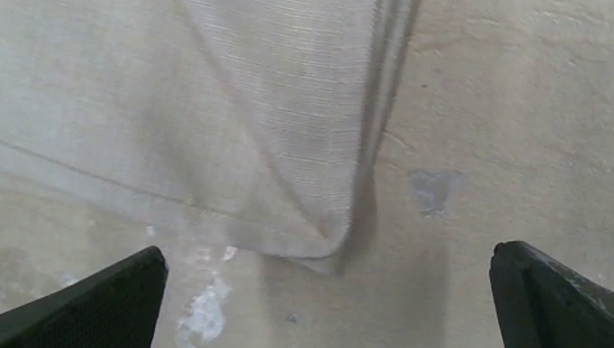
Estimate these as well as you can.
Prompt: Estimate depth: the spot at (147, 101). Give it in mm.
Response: 194

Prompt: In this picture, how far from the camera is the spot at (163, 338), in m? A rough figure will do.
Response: 0.21

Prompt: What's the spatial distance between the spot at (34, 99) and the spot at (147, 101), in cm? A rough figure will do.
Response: 4

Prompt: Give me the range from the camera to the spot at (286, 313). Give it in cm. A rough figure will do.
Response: 20

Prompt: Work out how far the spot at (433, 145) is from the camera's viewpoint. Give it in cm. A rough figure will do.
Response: 18

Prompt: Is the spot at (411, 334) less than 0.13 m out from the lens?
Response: no

